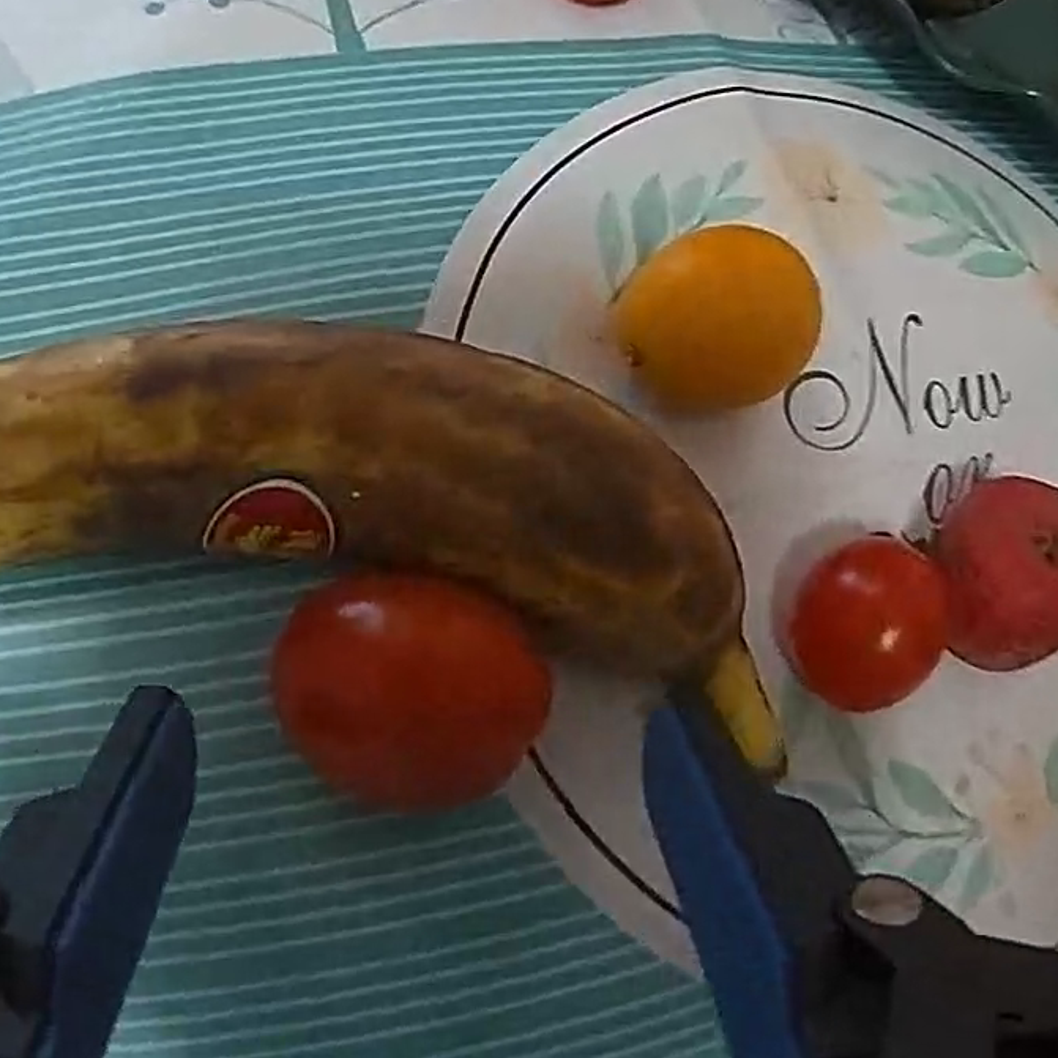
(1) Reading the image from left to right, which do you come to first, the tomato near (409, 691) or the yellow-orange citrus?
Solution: the tomato
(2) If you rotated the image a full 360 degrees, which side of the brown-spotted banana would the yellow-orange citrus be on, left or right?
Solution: right
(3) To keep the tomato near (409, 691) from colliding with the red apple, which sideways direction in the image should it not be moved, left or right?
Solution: right
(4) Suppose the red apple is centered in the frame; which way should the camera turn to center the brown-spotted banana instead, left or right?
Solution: left
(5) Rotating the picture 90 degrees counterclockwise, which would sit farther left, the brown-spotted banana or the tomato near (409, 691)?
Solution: the brown-spotted banana
